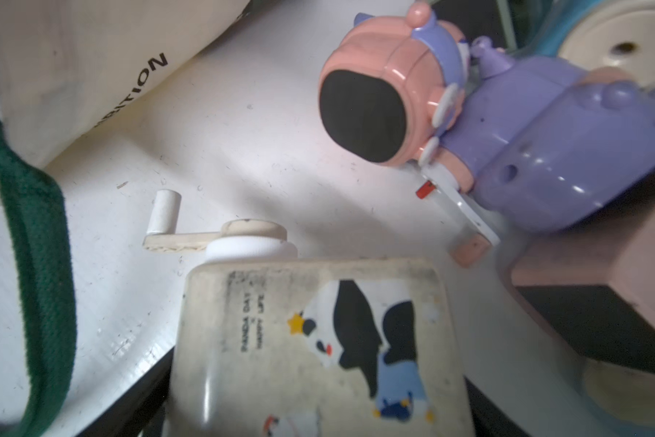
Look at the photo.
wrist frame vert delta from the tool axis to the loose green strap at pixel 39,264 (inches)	up 1.0
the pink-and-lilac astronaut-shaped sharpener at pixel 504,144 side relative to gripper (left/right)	right
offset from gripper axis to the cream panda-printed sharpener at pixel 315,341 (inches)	right 0.1, then up 1.4
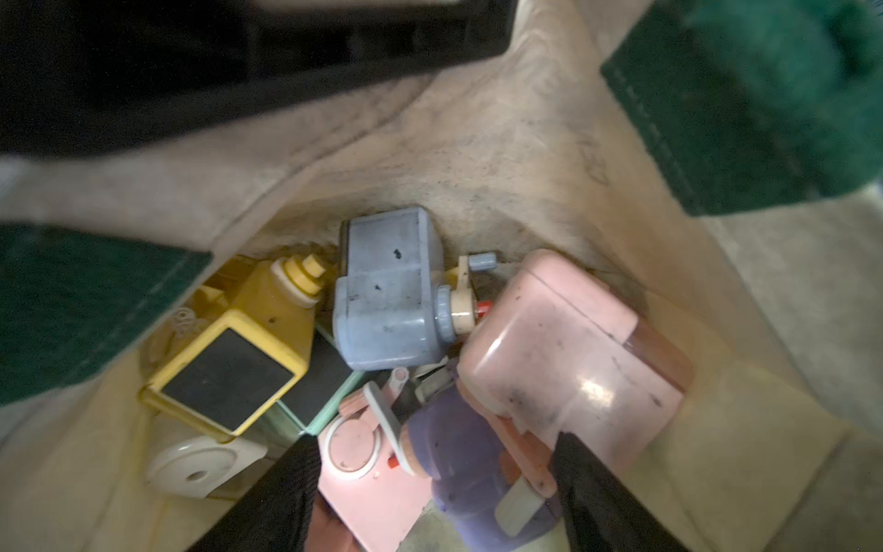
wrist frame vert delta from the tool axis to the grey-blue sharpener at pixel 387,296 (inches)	up 0.3
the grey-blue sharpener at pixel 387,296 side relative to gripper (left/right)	left
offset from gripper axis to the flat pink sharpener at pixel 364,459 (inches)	left 1.8, then down 3.5
